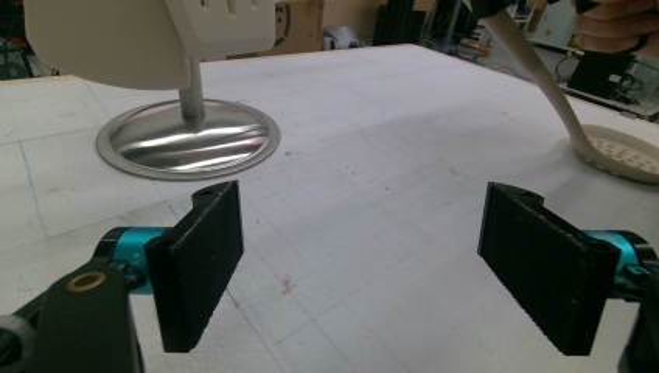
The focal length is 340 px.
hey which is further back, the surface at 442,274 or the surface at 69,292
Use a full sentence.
Of the surface at 442,274 and the surface at 69,292, the more remote from the camera is the surface at 442,274.
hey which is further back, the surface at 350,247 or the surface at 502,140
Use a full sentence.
Of the surface at 350,247 and the surface at 502,140, the more remote from the camera is the surface at 502,140.
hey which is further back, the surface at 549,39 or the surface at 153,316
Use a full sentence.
Of the surface at 549,39 and the surface at 153,316, the more remote from the camera is the surface at 549,39.
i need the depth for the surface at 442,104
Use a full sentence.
The surface at 442,104 appears at a camera distance of 441 millimetres.
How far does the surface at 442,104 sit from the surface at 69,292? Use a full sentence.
The 3D distance between the surface at 69,292 and the surface at 442,104 comes to 446 millimetres.
